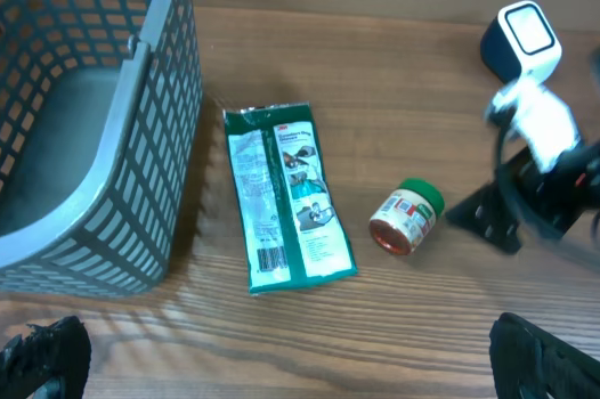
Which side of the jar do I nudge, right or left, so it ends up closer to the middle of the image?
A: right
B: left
A
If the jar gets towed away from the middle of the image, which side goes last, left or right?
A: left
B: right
A
